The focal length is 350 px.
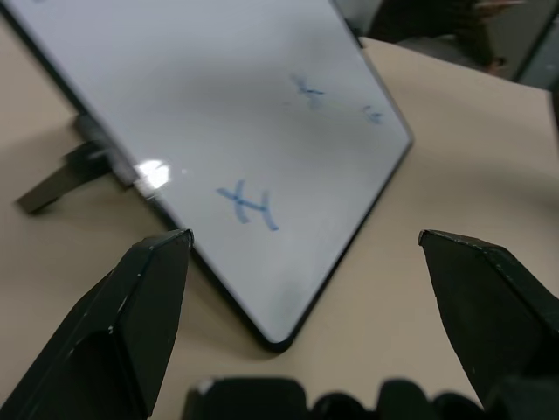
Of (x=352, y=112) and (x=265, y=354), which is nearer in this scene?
(x=265, y=354)

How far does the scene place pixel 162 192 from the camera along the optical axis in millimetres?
153

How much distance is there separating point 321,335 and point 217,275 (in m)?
0.066

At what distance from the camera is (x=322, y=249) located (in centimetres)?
20.5

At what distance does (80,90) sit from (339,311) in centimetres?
16.7

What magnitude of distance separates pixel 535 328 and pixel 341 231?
0.535ft

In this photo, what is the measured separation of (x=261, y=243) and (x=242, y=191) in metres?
0.029

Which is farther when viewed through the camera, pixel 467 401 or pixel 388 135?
pixel 388 135

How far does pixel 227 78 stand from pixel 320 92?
8.9 cm

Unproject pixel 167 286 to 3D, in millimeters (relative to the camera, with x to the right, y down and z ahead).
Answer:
(-27, 18, 81)

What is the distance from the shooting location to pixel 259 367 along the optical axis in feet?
0.523

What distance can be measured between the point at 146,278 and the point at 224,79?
155 mm

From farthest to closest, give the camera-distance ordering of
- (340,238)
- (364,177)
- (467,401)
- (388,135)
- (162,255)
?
(388,135) > (364,177) > (340,238) > (162,255) > (467,401)

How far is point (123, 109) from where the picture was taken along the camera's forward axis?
15.5 centimetres

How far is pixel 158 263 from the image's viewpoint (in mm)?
76

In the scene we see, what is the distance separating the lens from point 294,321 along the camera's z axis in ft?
0.569

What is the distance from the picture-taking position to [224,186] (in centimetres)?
17.4

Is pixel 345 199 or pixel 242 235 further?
pixel 345 199

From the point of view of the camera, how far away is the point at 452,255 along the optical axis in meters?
0.087

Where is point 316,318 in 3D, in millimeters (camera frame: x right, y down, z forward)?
(20, 58, 186)

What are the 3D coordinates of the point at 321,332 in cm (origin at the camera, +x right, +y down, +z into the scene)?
(2.2, 6.3, 18.0)

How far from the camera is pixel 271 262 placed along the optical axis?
0.581 feet

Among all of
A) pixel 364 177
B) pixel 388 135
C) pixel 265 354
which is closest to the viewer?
pixel 265 354
